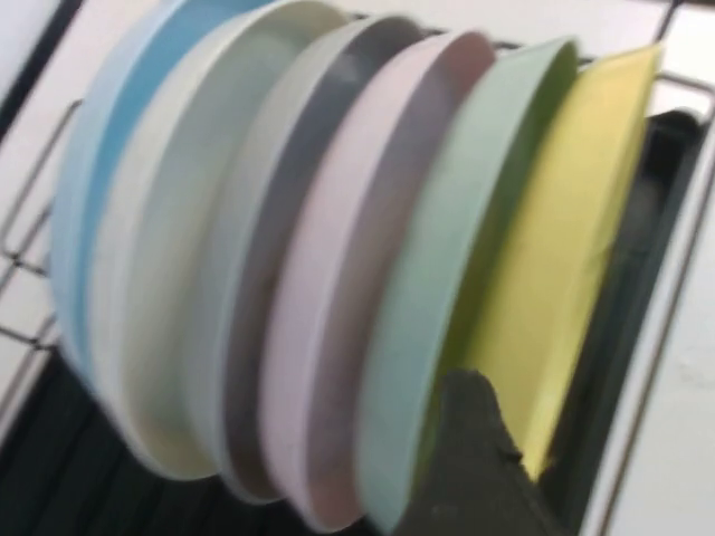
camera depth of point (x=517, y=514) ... 2.7 inches
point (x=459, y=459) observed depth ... 3.2 inches
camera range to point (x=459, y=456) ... 3.3 inches
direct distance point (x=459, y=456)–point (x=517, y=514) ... 0.6 inches
